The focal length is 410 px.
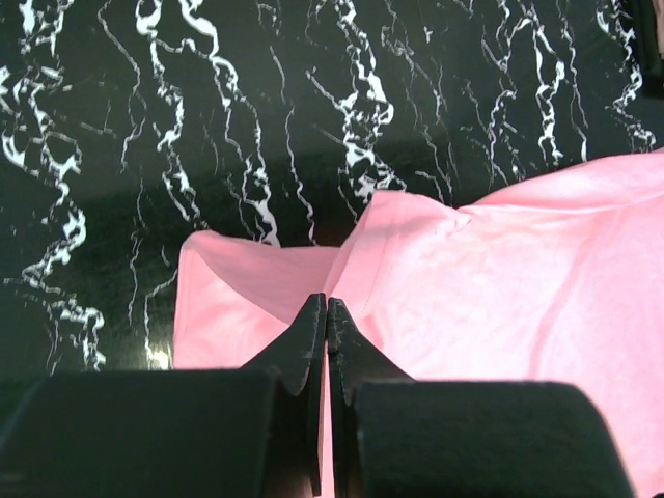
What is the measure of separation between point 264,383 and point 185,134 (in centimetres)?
34.7

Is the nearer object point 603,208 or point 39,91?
point 39,91

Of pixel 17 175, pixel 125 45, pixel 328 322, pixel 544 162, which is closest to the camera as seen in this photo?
pixel 328 322

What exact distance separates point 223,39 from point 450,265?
292 mm

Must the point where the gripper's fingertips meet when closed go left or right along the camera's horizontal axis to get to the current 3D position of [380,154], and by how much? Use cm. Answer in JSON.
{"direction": "right", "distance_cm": 4.6}

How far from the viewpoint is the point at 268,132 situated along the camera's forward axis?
361 mm

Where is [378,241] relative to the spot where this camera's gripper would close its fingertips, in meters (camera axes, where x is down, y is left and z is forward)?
(-0.029, -0.040, 0.197)

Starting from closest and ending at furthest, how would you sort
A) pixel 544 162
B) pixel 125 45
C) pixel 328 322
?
pixel 328 322 → pixel 125 45 → pixel 544 162

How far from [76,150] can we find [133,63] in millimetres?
87

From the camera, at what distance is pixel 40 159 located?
1.039ft

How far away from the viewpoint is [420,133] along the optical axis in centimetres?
39.6

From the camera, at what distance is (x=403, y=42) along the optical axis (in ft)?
1.30

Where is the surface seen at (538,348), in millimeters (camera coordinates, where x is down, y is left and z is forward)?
(98, -210, 411)

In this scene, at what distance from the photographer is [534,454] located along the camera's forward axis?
0.099ft

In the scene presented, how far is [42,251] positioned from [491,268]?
39.4 cm

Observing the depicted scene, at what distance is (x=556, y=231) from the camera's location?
42.3 cm

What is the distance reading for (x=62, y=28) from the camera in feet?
1.07

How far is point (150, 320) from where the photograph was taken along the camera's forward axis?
0.33 meters

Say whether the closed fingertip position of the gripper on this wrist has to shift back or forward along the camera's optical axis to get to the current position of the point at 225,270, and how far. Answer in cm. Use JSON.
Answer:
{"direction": "forward", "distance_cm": 18.8}

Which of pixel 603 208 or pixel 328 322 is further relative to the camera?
pixel 603 208

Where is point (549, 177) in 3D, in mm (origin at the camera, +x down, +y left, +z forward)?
(-79, -227, 422)

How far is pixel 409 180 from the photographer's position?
0.39m

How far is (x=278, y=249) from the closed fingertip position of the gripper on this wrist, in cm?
21.1

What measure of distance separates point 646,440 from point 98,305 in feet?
1.86

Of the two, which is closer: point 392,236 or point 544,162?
point 392,236

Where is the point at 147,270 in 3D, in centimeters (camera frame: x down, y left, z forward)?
(1.4, 15.2, 33.0)

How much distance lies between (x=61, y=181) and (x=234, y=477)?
14.34 inches
